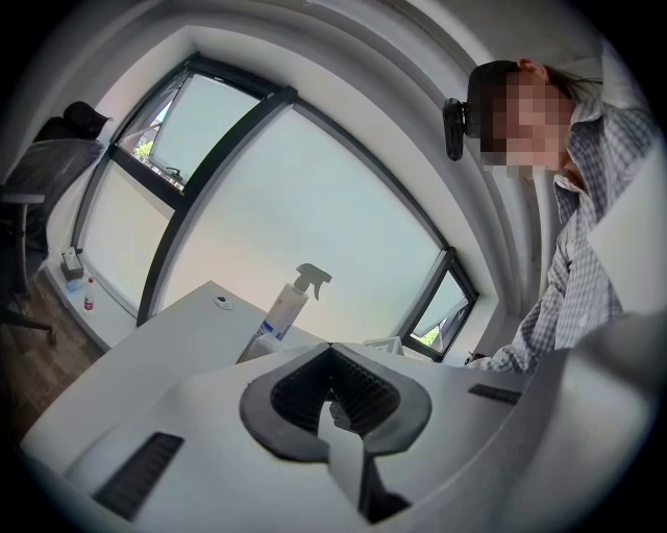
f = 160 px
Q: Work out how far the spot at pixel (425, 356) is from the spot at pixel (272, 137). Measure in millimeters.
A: 2299
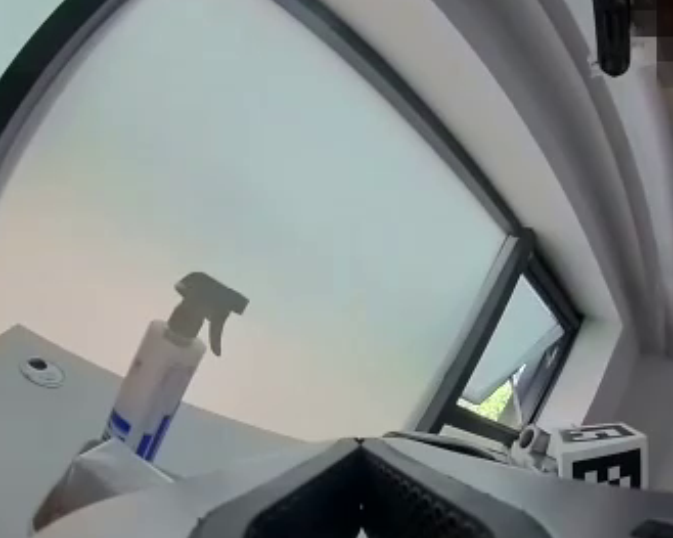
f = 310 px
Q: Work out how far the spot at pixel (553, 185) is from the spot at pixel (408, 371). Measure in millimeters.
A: 874
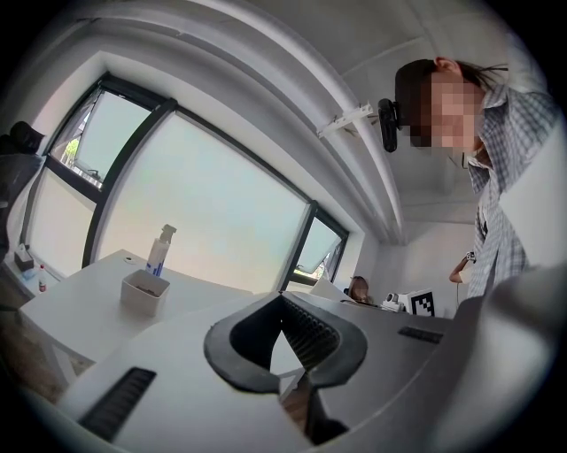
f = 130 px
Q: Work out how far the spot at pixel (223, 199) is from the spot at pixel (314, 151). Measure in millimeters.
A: 879
